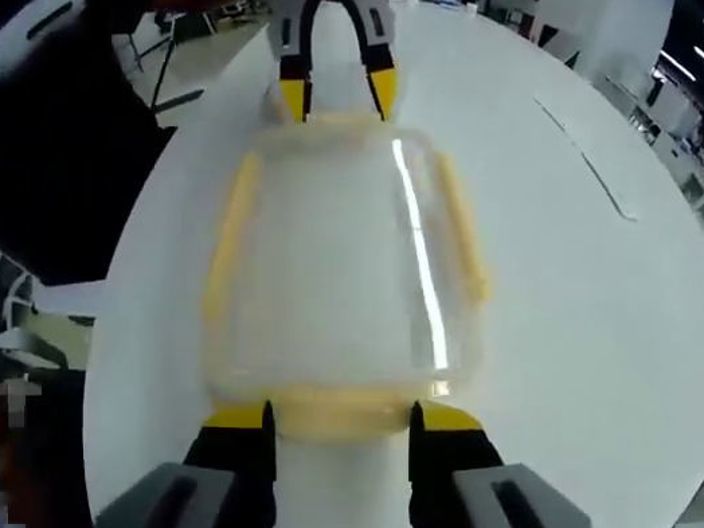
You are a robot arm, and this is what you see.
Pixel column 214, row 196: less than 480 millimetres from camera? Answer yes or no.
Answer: Yes.
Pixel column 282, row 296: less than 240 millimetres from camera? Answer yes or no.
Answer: Yes.
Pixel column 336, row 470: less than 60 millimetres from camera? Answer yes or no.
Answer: No.
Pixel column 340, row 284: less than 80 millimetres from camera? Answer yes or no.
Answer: No.
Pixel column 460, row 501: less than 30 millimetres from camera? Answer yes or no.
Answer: No.
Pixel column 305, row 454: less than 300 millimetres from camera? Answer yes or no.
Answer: Yes.
